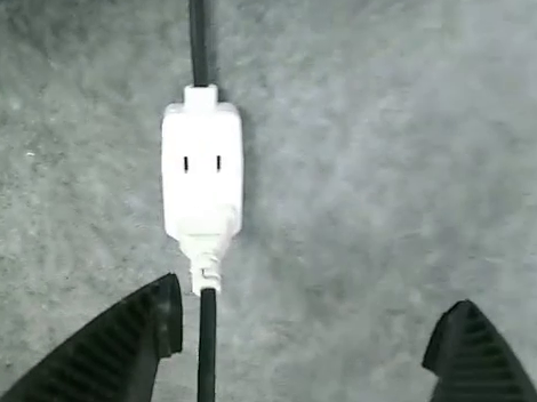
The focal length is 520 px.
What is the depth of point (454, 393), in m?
0.093
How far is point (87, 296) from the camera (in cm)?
24.9
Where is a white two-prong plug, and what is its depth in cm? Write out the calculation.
Position in the image: (201, 127)
Endpoints: (162, 190), (242, 190)
Size in the image = 242 - 162 = 80 px
True size ≈ 3.2 cm
Depth = focal length * true size / size in the image = 520 * 3.2 / 80 = 20.8 cm
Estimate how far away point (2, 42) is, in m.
0.195
